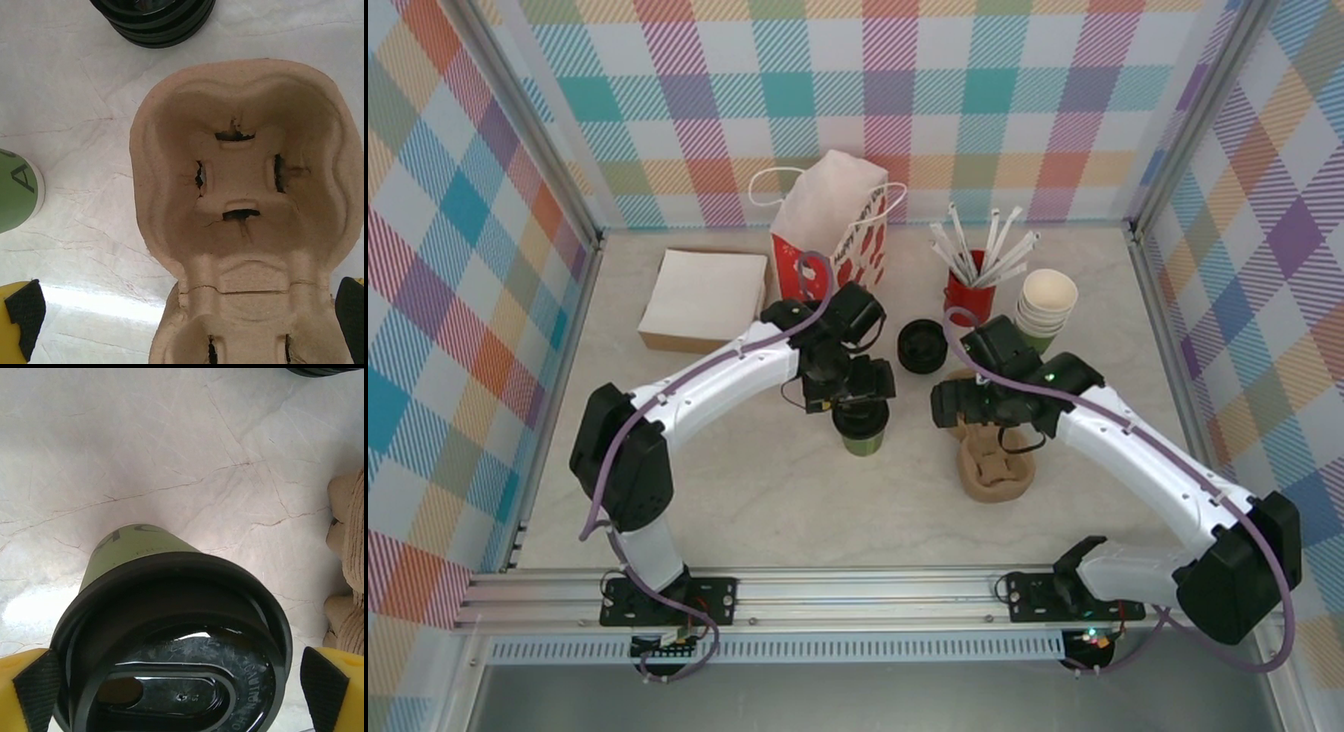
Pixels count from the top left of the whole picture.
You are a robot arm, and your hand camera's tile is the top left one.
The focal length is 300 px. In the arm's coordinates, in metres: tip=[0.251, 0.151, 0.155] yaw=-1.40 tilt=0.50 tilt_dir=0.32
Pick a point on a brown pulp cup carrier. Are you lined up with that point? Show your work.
Brown pulp cup carrier: at (249, 190)
Spot straight below the gripper: (197, 259)
Error right in the picture ≈ 0.030 m
Error up in the picture ≈ 0.033 m
Picture right, in the arm's axes = (cos(yaw), sin(yaw)) = (cos(-1.40), sin(-1.40)) = (0.170, -0.985)
Picture up, in the arm's axes = (-sin(yaw), cos(yaw)) = (0.985, 0.170)
Move = error right · picture right + error up · picture up = 0.030 · (0.170, -0.985) + 0.033 · (0.985, 0.170) = (0.038, -0.024) m
New position = tip + move = (0.251, 0.151) + (0.038, -0.024) = (0.289, 0.127) m
Length of the move = √(0.038² + (-0.024)²) = 0.045 m
Lined up (within 0.02 m)? 0.045 ≥ 0.02, so no
